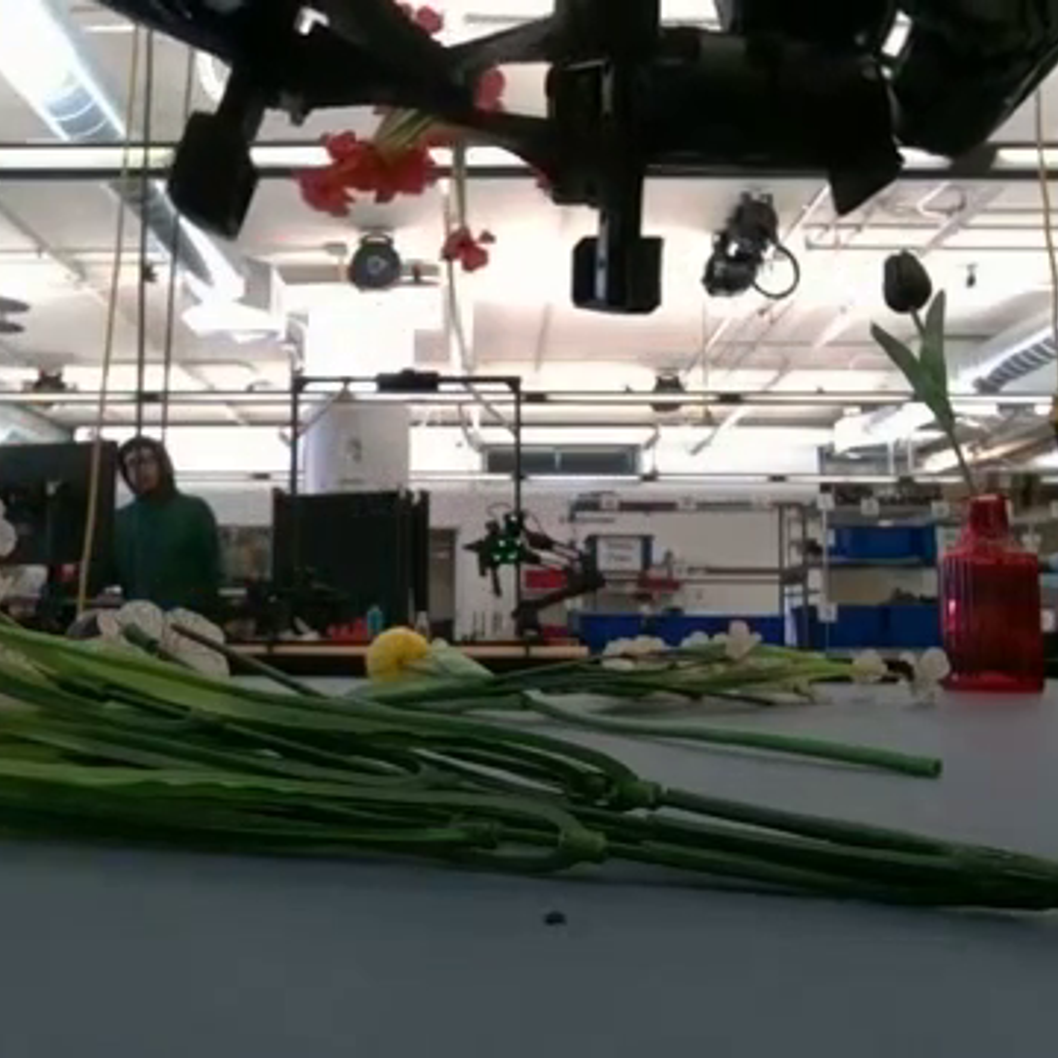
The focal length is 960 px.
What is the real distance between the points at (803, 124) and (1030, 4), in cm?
9.7
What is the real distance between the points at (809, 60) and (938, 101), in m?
0.061
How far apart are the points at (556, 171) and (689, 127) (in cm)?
5.9
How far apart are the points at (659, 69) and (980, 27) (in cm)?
13.2
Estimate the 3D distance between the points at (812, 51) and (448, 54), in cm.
16.4
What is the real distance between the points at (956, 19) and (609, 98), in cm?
14.8
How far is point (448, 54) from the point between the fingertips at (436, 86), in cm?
1.3
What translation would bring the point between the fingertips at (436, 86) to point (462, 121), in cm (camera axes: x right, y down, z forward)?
1.1, 1.4, -0.1
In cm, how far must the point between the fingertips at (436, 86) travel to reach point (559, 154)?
5.6
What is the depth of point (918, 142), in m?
0.455
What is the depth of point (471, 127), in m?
0.386
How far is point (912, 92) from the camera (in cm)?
42.8
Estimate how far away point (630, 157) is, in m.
0.411
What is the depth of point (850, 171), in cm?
45.1
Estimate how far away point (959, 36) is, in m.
0.401
